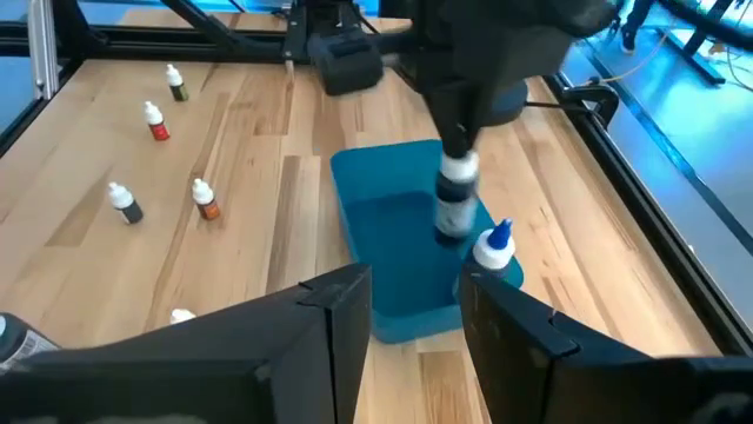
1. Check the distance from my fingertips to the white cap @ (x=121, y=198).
36.3 cm away.
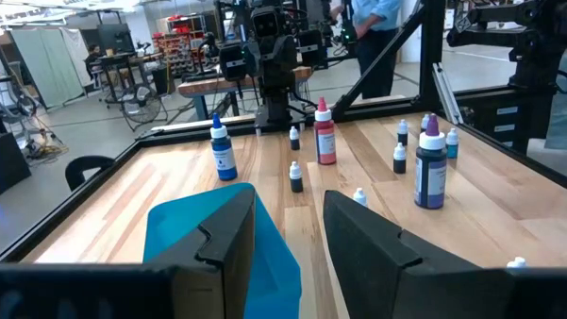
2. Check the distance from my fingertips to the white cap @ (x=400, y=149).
42.6 cm away.
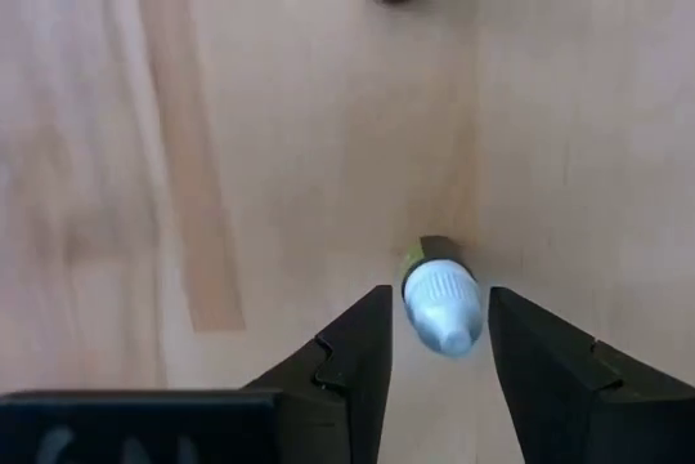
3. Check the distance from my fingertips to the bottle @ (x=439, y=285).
1.0 cm away.
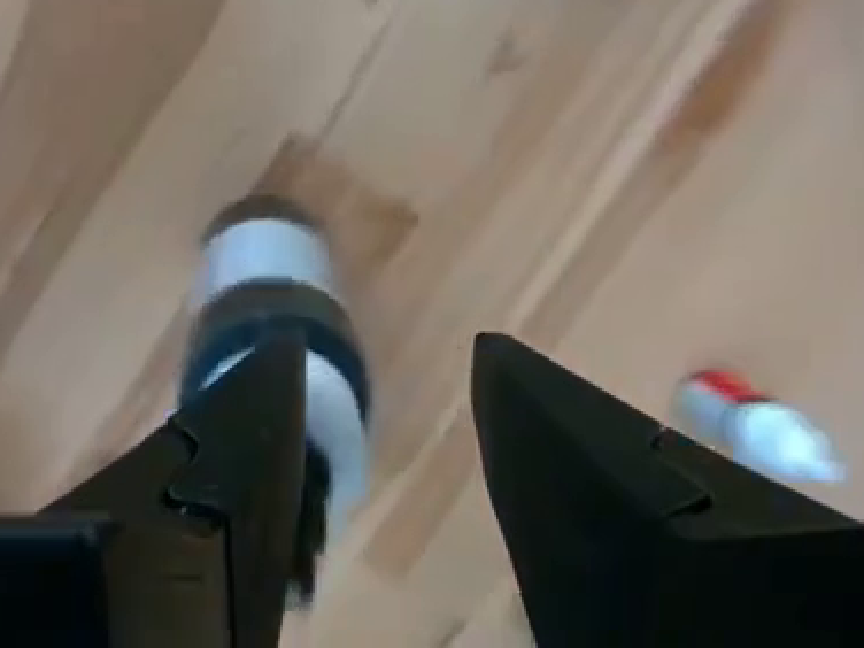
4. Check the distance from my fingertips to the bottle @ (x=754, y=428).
14.5 cm away.
